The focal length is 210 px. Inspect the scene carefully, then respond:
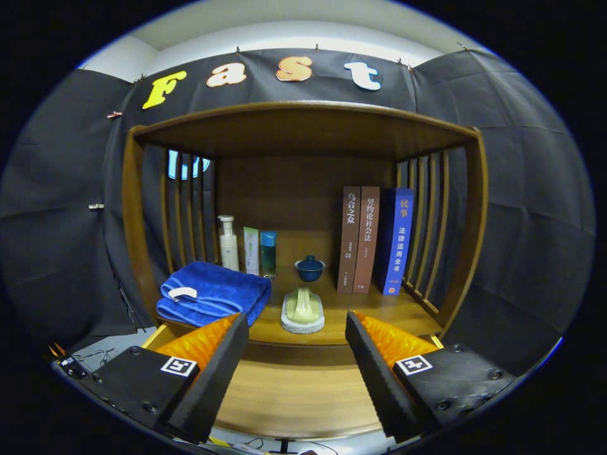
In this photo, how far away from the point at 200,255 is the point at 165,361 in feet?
1.576

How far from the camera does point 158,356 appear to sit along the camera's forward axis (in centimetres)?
5.8

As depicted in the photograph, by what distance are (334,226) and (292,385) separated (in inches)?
18.44

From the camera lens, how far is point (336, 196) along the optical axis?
57.0 centimetres

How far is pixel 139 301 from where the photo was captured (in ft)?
3.108

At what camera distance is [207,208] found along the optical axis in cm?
55.6

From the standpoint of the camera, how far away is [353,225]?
41.6cm

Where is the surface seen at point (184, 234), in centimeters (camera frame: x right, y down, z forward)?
(-28.5, 1.6, 43.8)

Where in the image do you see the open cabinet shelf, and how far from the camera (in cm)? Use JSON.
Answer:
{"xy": [300, 126], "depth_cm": 29.1}

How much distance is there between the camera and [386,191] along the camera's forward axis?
0.434m

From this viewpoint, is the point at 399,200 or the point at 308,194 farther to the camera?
the point at 308,194

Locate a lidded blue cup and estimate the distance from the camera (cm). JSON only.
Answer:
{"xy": [309, 268], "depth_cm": 49.2}

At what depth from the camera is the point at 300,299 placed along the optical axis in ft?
1.072

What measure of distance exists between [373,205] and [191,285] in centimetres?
39.6

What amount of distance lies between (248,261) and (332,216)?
269 millimetres

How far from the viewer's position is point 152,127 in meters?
0.217

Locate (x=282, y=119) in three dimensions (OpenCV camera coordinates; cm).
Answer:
(-2.9, -17.7, 25.5)

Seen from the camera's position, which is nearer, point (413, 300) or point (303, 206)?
point (413, 300)

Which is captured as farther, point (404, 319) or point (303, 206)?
point (303, 206)

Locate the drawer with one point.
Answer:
(293, 395)
